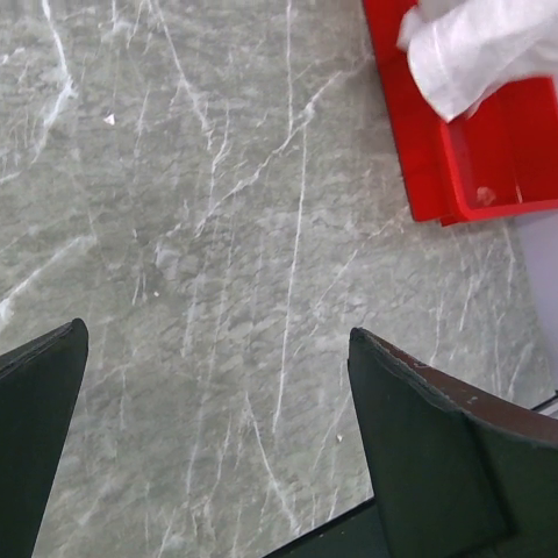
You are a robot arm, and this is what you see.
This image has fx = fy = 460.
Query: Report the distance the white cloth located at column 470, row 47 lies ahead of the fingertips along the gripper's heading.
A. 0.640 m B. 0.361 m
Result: B
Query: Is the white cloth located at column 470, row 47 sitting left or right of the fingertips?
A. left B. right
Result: B
